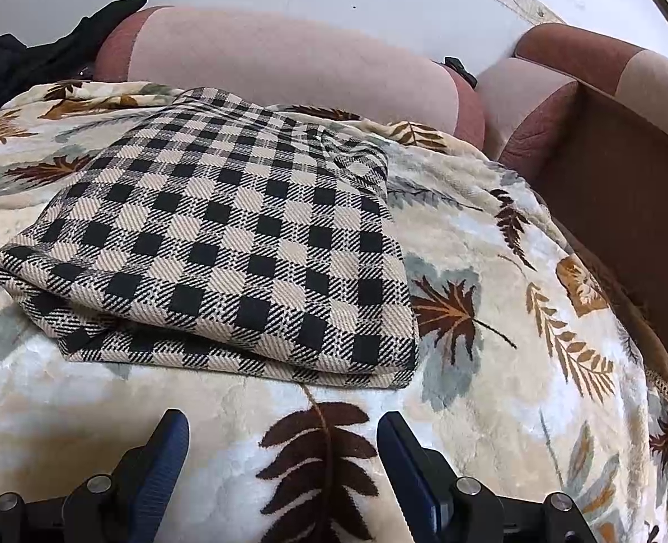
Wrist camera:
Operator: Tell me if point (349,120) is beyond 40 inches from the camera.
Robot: No
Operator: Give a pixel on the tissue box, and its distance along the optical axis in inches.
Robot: No tissue box in this image
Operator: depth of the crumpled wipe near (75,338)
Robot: No crumpled wipe in view
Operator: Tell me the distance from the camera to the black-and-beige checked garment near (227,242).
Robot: 6.1 inches
